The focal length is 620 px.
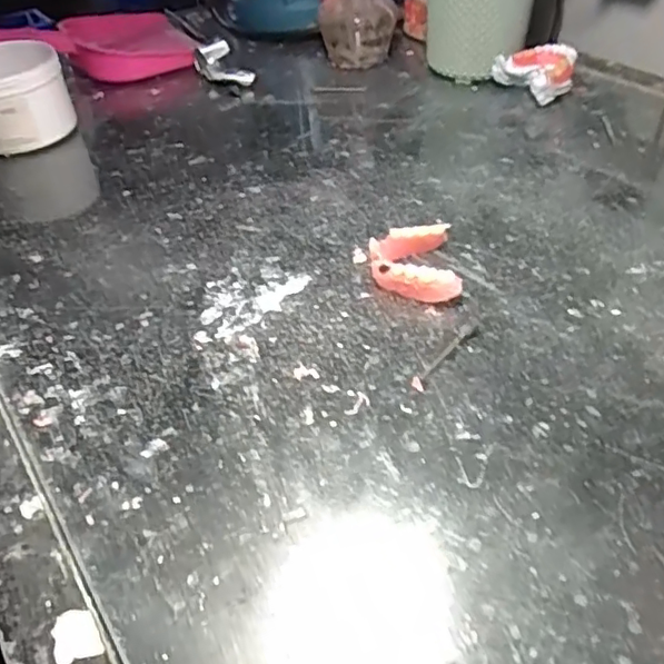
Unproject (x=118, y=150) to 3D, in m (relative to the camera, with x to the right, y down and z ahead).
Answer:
(-0.175, -0.148, 0.515)

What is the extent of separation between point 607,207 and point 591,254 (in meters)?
0.056

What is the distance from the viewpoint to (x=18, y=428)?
0.301 metres

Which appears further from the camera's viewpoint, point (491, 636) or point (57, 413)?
point (57, 413)

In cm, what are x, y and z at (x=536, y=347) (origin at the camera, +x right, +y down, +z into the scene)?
(10.6, 0.8, 32.2)

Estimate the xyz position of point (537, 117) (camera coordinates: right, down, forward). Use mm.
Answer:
(173, -180, 528)

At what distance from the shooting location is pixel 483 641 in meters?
0.217

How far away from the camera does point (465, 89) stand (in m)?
0.572

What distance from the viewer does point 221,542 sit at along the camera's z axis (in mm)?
251

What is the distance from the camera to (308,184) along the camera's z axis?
1.503 feet

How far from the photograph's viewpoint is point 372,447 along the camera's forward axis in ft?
0.919

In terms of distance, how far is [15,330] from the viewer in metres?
0.352

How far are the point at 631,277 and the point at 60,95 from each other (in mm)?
449

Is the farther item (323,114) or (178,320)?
(323,114)

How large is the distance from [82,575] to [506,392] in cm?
20.2

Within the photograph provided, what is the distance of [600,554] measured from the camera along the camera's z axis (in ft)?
0.781

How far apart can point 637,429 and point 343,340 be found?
0.485ft

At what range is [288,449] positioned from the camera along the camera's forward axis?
28.1 centimetres

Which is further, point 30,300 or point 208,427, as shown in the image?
point 30,300

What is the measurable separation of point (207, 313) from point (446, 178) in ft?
0.679

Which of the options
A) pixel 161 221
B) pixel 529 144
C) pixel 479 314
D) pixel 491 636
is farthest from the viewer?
pixel 529 144

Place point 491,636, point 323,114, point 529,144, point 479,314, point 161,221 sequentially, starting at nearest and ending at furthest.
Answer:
point 491,636 < point 479,314 < point 161,221 < point 529,144 < point 323,114

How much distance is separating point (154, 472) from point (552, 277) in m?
0.244
